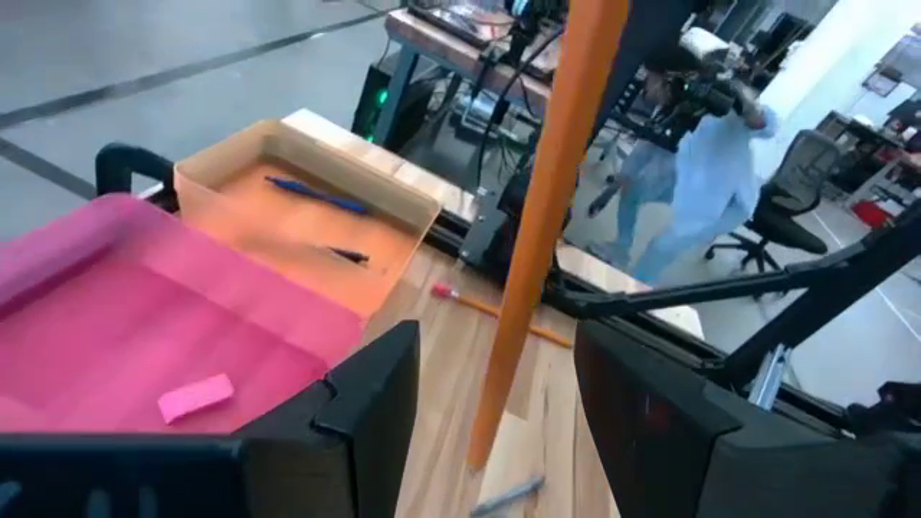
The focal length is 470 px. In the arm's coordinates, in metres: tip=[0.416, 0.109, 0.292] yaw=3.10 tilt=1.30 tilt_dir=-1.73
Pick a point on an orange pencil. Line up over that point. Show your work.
Orange pencil: at (554, 187)
Where the gripper would land: below the picture
Offset right in the picture ≈ -0.013 m
Offset up in the picture ≈ -0.008 m (measured in the arm's xy plane; from this camera angle, the point appears above the landing spot)
Picture right, in the arm's axes = (cos(yaw), sin(yaw)) = (cos(3.10), sin(3.10)) = (-0.999, 0.042)
Picture up, in the arm's axes = (-sin(yaw), cos(yaw)) = (-0.042, -0.999)
Move = offset right * picture right + offset up * picture up = -0.013 * (-0.999, 0.042) + (-0.008) * (-0.042, -0.999) = (0.013, 0.007) m
Goal = tip + move = (0.416, 0.109) + (0.013, 0.007) = (0.429, 0.116) m
Length of the move = sqrt(0.013^2 + 0.007^2) = 0.015 m
Lined up already (within 0.02 m)? 0.015 < 0.02, so yes
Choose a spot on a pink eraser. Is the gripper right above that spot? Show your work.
Pink eraser: at (193, 399)
Where the gripper would land: below the picture
Offset right in the picture ≈ -0.126 m
Offset up in the picture ≈ 0.155 m
Picture right, in the arm's axes = (cos(yaw), sin(yaw)) = (cos(3.10), sin(3.10)) = (-0.999, 0.042)
Picture up, in the arm's axes = (-sin(yaw), cos(yaw)) = (-0.042, -0.999)
Move = offset right * picture right + offset up * picture up = -0.126 * (-0.999, 0.042) + 0.155 * (-0.042, -0.999) = (0.119, -0.160) m
Goal = tip + move = (0.416, 0.109) + (0.119, -0.160) = (0.535, -0.051) m
Length of the move = sqrt(0.119^2 + (-0.160)^2) = 0.199 m
Lined up (within 0.02 m)? 0.199 >= 0.02, so no
